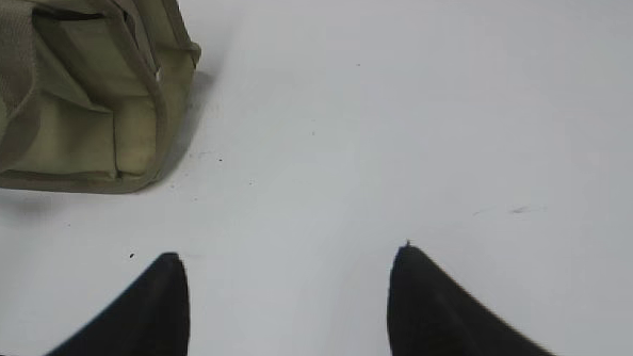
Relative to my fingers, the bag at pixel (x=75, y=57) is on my left.
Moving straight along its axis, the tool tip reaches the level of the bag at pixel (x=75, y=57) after 26 cm.
